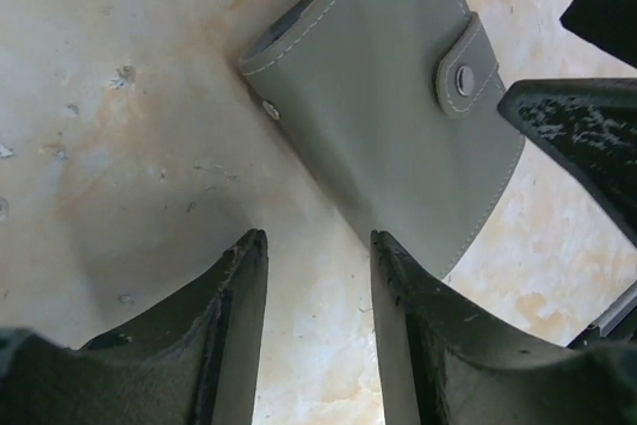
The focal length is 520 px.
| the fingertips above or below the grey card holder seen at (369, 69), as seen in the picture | Below |
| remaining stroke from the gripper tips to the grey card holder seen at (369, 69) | 4 centimetres |
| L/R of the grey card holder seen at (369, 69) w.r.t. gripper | Right |
